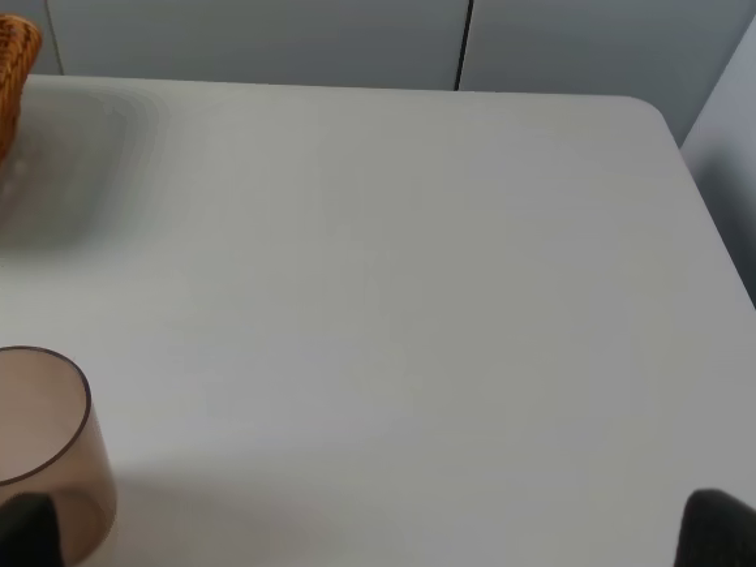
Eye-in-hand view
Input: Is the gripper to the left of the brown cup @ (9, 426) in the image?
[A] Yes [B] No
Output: [B]
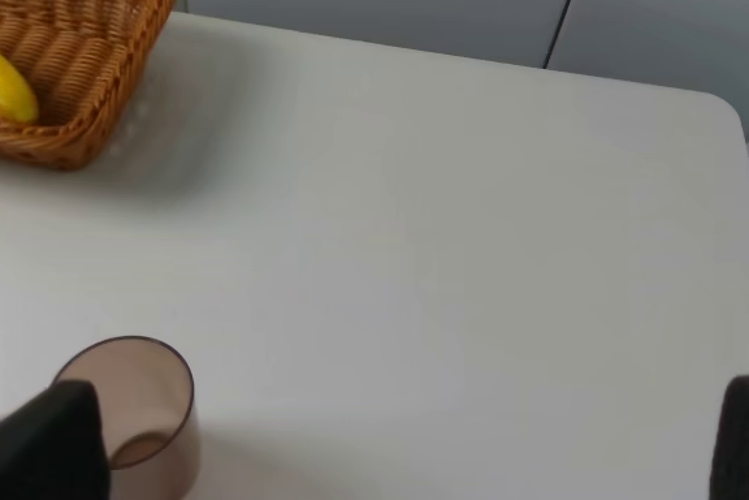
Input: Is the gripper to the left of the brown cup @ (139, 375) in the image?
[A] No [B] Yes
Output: [A]
